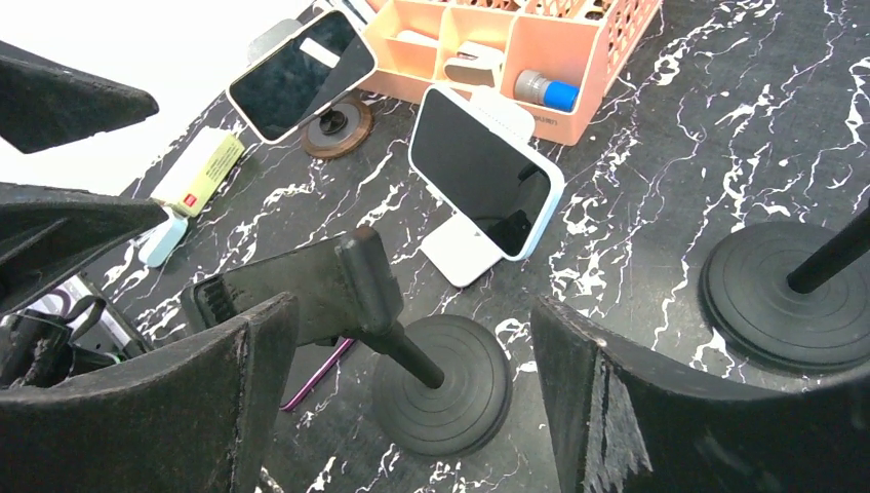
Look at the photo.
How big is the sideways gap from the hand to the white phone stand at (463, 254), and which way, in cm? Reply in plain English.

With respect to the gripper tips, the lateral displacement of the white phone stand at (463, 254) is 3.5 centimeters right.

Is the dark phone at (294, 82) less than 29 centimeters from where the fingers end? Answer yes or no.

no

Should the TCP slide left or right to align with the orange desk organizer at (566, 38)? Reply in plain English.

Relative to my fingers, the orange desk organizer at (566, 38) is on my right.

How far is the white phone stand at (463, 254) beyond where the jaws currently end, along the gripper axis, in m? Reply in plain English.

The forward offset of the white phone stand at (463, 254) from the gripper's fingertips along the approach axis is 0.173 meters.

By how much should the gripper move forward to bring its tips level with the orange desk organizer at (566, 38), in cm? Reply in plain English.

The gripper's remaining advance to be level with the orange desk organizer at (566, 38) is 32.5 centimeters.

